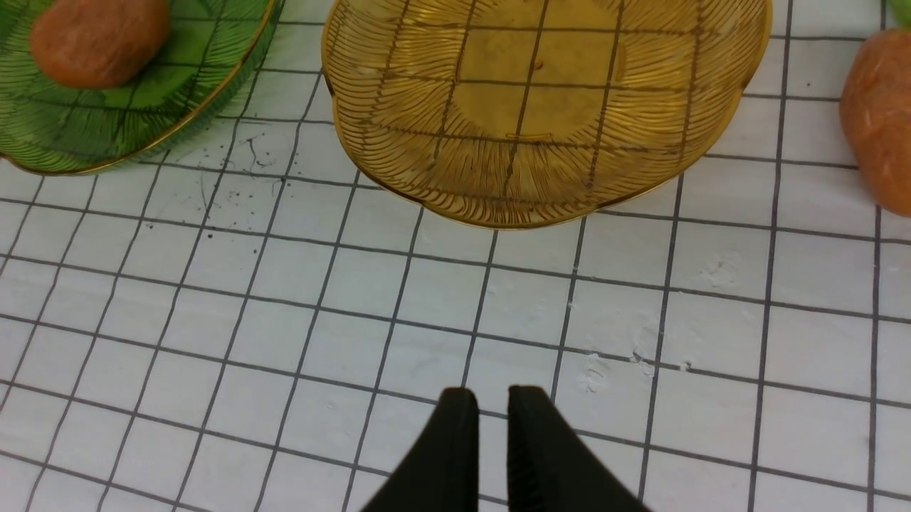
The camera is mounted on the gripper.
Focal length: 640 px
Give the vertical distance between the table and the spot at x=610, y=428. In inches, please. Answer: 0.0 inches
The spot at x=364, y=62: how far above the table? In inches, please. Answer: 0.7 inches
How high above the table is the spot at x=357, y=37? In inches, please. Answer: 1.0 inches
